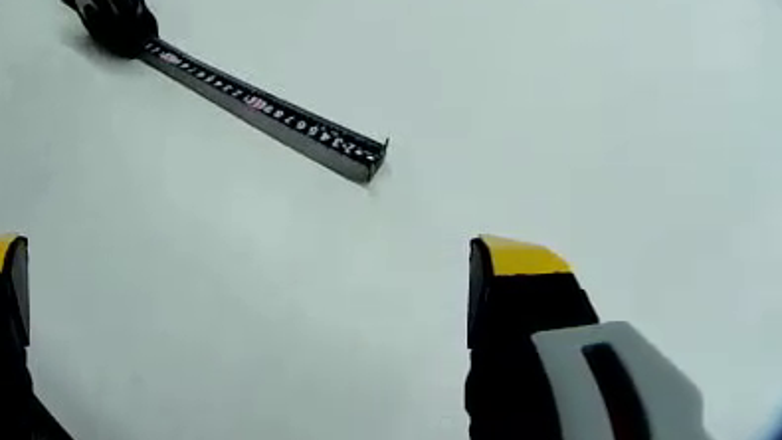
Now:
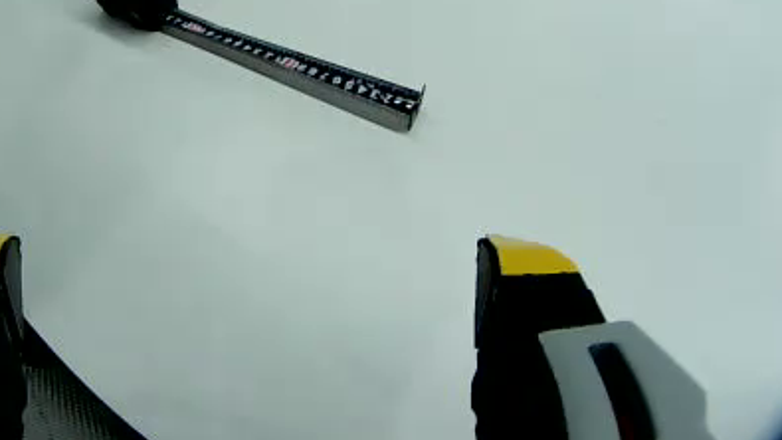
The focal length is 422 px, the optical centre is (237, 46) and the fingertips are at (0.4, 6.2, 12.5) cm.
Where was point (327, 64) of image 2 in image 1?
[293, 107]
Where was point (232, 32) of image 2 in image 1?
[206, 66]
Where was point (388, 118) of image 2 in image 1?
[349, 169]
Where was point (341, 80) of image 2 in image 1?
[305, 125]
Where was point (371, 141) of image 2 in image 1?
[331, 190]
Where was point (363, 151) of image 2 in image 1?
[323, 199]
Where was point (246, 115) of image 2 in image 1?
[212, 153]
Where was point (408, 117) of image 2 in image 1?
[369, 170]
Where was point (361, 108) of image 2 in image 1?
[323, 155]
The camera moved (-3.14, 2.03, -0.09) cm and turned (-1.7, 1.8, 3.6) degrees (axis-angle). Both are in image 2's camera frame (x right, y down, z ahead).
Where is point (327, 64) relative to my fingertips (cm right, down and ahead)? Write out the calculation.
In image 1: (293, 107)
Lens distortion: small
With the camera's turn undone = (293, 107) rotated by (1.7, -1.8, -3.6) degrees = (283, 91)
Shift in x = 283 - 327 = -44 px
Pixels from centre = 283 - 237 = 46 px
Depth = (focal length × move right - pixels from centre × move ahead) / shift = (422 × (-3.14) - 46 × (-0.09)) / (-44) = (-1325.08 - (-4.14)) / (-44) = -1320.94 / (-44) = 30.0 cm
Right of the camera ≈ 6.6 cm
Down from the camera ≈ 1.3 cm
From the fingertips = (right, down, depth) - fingertips = (6.6, 1.3, 30.0) - (0.4, 6.2, 12.5) = (6.2, -4.9, 17.5) cm
Would closing now pinch that exact spot? no
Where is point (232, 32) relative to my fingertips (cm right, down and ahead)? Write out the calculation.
In image 1: (206, 66)
Lens distortion: small
With the camera's turn undone = (206, 66) rotated by (1.7, -1.8, -3.6) degrees = (194, 56)
Shift in x = 194 - 232 = -38 px
Pixels from centre = 194 - 237 = -43 px
Depth = (focal length × move right - pixels from centre × move ahead) / shift = (422 × (-3.14) - (-43) × (-0.09)) / (-38) = (-1325.08 - 3.87) / (-38) = -1328.95 / (-38) = 35.0 cm
Right of the camera = (x - centre x) × depth / focal length = (232 - 237) × 35.0 / 422 = -0.4 cm
Down from the camera = (y - centre y) × depth / focal length = (32 - 46) × 35.0 / 422 = -1.2 cm
From the fingertips = (right, down, depth) - fingertips = (-0.4, -1.2, 35.0) - (0.4, 6.2, 12.5) = (-0.8, -7.4, 22.5) cm
Would closing now pinch that exact spot? no
